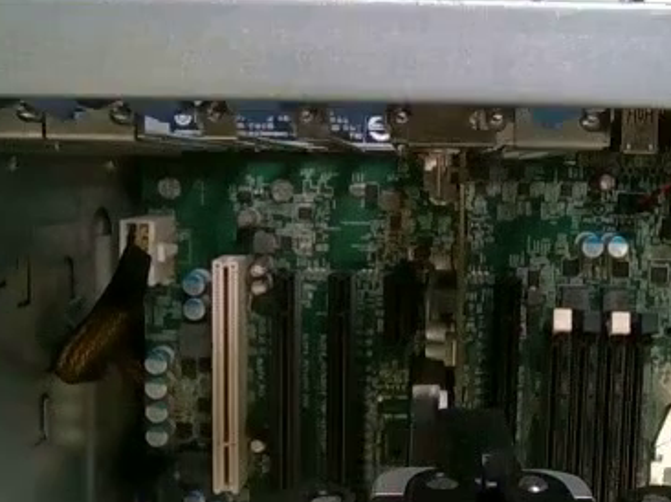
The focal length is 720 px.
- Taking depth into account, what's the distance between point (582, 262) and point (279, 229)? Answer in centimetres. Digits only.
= 11.3
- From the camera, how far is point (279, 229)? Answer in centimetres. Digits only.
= 27.2
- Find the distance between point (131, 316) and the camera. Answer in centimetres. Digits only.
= 21.7
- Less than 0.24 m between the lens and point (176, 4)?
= Yes
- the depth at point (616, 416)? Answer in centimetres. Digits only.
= 26.2
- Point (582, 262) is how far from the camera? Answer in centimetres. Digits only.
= 26.1
